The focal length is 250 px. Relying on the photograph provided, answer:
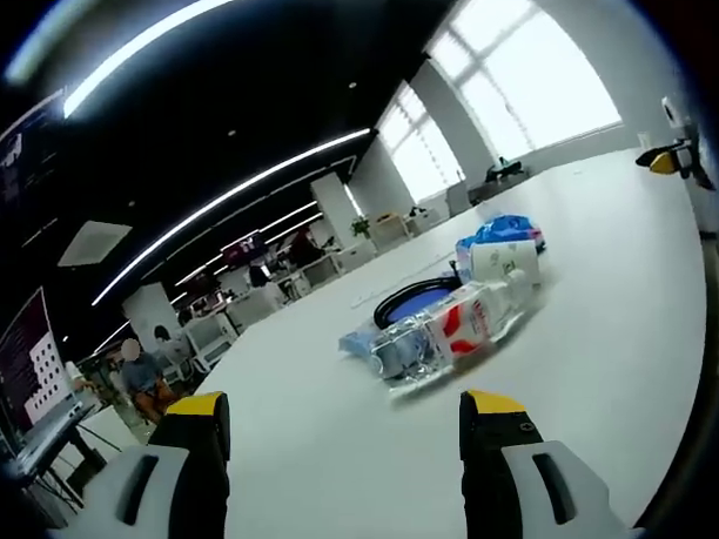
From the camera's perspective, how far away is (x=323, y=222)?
5576mm

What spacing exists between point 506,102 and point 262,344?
10.244 ft

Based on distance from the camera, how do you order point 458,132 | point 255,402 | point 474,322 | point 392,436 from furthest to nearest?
point 458,132 → point 255,402 → point 474,322 → point 392,436

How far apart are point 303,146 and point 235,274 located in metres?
2.658

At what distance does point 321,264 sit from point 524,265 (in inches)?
113.23

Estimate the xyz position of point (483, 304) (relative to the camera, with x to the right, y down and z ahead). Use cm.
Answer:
(11.1, 3.1, 20.2)

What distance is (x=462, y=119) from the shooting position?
9.085ft

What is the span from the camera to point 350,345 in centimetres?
32.5

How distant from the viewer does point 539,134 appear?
179.3 cm

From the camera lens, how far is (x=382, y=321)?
0.342 m

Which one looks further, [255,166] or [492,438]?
[255,166]

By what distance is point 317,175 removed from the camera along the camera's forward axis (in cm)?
550.4

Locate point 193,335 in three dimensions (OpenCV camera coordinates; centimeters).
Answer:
(-198.4, 77.1, 242.2)

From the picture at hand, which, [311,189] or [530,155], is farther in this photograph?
[311,189]

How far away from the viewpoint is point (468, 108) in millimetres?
2552

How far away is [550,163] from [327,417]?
284.3 centimetres

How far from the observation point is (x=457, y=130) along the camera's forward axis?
9.813 ft

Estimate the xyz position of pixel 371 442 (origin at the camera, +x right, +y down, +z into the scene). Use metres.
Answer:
(0.011, 0.142, 0.169)

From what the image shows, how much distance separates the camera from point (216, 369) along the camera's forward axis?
62.0cm

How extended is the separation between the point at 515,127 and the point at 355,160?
173.39 inches

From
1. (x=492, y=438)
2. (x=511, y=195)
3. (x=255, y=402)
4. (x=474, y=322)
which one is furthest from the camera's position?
(x=511, y=195)

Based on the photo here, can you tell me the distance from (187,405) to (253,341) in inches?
29.88
